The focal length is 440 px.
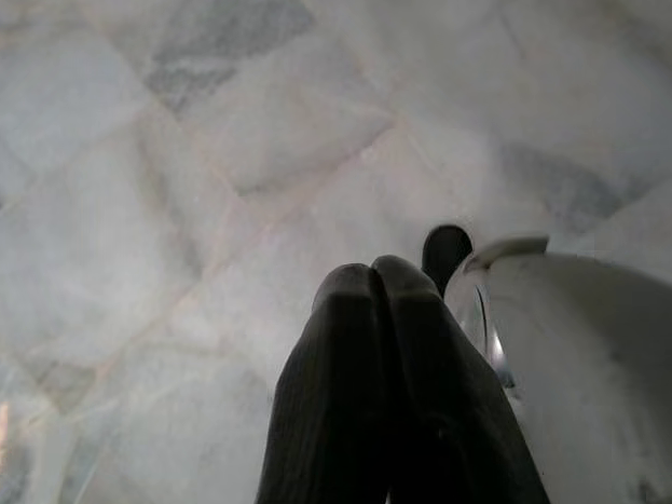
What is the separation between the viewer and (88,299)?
26.96 inches

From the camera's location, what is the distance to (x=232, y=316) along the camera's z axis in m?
0.664

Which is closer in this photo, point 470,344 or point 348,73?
point 470,344

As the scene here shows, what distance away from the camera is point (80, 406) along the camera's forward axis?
700mm

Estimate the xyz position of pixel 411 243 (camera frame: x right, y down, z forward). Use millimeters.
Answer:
(109, -12, 627)

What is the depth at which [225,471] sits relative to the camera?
68.8 centimetres

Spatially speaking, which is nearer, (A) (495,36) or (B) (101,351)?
(A) (495,36)

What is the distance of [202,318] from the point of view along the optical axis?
66.9 centimetres

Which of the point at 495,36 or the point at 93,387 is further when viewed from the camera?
the point at 93,387

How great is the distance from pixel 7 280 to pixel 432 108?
711 millimetres

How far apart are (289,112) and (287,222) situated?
0.521ft

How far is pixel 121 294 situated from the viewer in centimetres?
67.9

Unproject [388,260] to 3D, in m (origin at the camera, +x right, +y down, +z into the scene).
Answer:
(0.011, 0.002, 0.093)

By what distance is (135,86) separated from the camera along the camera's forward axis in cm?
64.8

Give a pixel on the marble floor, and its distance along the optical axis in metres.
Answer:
(152,207), 0.663 metres

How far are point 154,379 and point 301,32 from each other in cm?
56.8

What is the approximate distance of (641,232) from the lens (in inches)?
23.65

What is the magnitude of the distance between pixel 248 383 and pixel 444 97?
510mm
